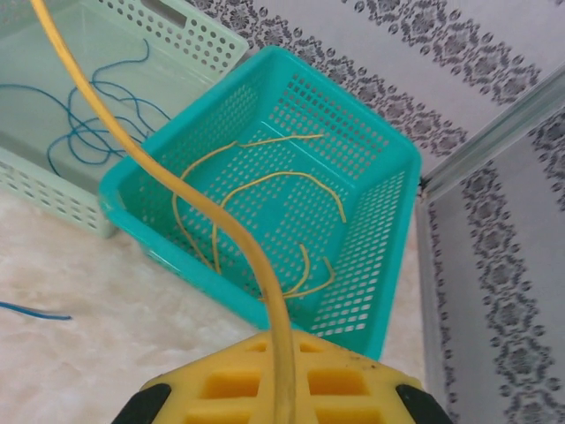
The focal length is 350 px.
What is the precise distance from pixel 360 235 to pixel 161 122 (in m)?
0.29

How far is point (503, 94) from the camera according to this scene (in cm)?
54.4

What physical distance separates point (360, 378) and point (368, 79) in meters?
0.58

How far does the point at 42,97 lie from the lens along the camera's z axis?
1.278 feet

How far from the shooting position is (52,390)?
26.4 centimetres

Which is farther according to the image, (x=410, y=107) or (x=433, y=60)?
(x=410, y=107)

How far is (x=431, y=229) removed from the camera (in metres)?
0.64

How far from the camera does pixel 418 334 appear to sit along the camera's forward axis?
457 mm

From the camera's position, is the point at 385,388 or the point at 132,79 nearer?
the point at 385,388

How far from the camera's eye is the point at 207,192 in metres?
0.42

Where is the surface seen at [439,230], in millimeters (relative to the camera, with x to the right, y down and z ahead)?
(287, 26, 635)

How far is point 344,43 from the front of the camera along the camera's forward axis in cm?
53.4

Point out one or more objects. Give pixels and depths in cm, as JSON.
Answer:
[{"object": "teal basket", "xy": [349, 104], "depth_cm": 48.1}]

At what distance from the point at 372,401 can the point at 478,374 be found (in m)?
0.49

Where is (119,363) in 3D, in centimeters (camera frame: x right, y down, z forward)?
(-13.8, 12.5, 29.2)

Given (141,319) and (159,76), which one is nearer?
(141,319)

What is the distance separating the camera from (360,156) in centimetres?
51.8

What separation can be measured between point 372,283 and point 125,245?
0.818ft
